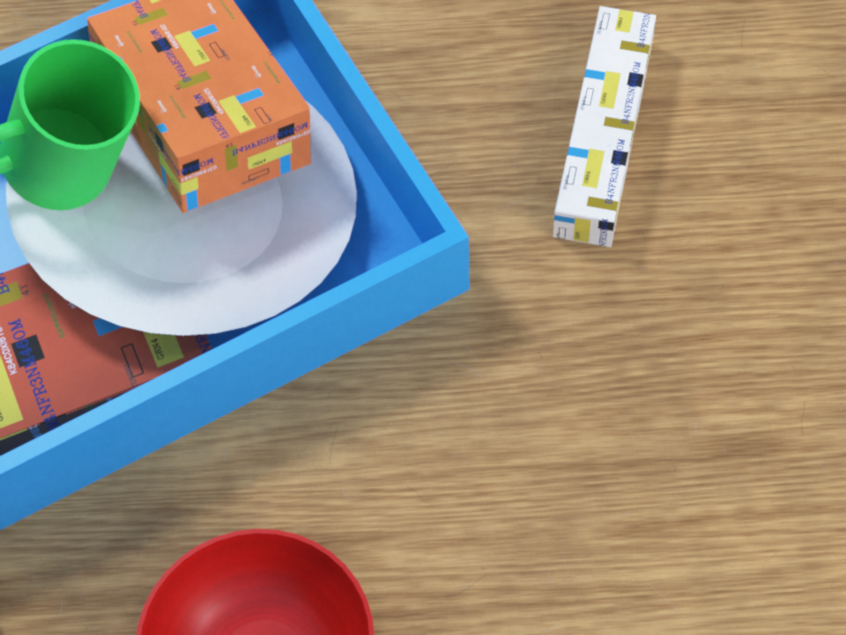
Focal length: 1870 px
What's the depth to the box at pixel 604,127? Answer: Roughly 1.34 meters.
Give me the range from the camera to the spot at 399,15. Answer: Roughly 1.43 meters.
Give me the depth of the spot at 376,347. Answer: Roughly 1.30 meters.
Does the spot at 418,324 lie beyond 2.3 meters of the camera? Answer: No.
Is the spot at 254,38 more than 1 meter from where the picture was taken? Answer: Yes.
